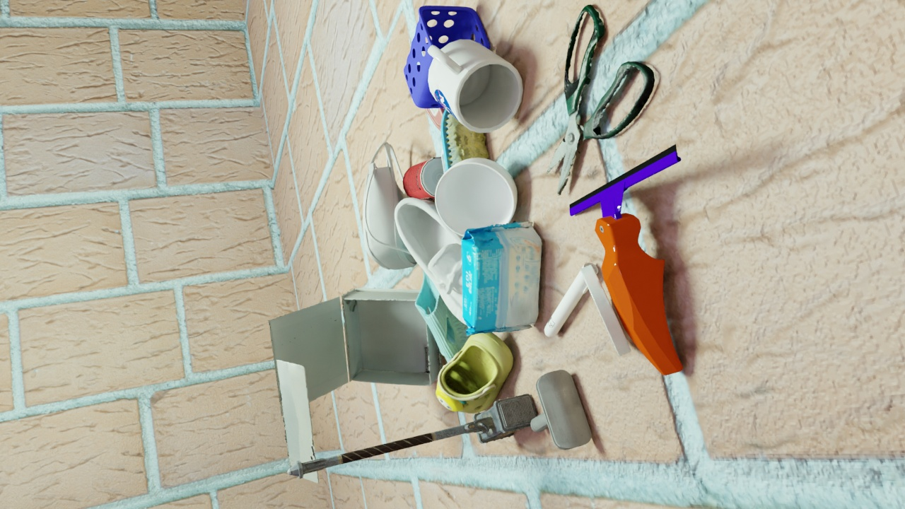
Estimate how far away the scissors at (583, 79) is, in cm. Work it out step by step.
Edges: (590, 4), (560, 193)
Real size parallel to the image plane: about 19.5 cm
Size in the image = sqrt((590 - 560)^2 + (193 - 4)^2) = 191 px
Focal length: about 650 px
Distance from the camera = focal length * real size / size in the image = 650 * 19.5 / 191 = 66.4 cm
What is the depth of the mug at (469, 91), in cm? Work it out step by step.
Edges: (428, 85), (523, 85)
Real size parallel to the image plane: about 11.8 cm
Size in the image = 523 - 428 = 95 px
Distance from the camera = focal length * real size / size in the image = 650 * 11.8 / 95 = 80.7 cm
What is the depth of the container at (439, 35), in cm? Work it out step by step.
Edges: (440, 5), (440, 107)
Real size parallel to the image plane: about 14.1 cm
Size in the image = 107 - 5 = 102 px
Distance from the camera = focal length * real size / size in the image = 650 * 14.1 / 102 = 89.9 cm
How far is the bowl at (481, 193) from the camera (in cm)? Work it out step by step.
Edges: (434, 197), (517, 197)
Real size parallel to the image plane: about 10.8 cm
Size in the image = 517 - 434 = 83 px
Distance from the camera = focal length * real size / size in the image = 650 * 10.8 / 83 = 84.6 cm
